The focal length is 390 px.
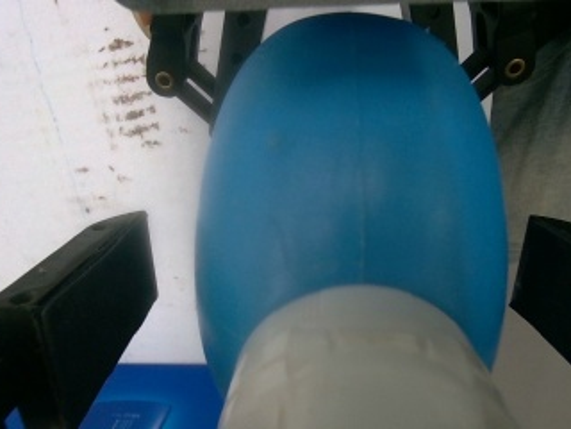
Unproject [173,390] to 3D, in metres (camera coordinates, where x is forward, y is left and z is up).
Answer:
(0.317, 0.091, -0.143)

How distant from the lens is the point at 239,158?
0.08 meters

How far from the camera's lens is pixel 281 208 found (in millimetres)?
83

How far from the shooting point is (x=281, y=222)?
0.08 meters

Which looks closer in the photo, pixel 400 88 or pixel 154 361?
pixel 400 88

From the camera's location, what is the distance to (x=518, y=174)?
38.6cm

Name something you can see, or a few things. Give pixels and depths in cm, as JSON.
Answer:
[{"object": "bottle", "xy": [354, 204], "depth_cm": 6.8}]

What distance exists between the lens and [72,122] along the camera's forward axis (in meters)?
0.28

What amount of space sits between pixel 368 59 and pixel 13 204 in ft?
1.08

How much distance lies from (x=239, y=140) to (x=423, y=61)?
5.0 cm

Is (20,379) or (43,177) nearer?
(20,379)

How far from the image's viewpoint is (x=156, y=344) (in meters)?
0.34

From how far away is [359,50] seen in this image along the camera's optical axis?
78 mm

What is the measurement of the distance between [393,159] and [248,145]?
0.093ft

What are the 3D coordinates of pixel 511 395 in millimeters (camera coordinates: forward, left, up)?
(1130, -674, -541)

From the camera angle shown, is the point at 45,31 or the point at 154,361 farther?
the point at 154,361

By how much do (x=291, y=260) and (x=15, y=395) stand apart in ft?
0.17

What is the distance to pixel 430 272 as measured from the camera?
6.9cm
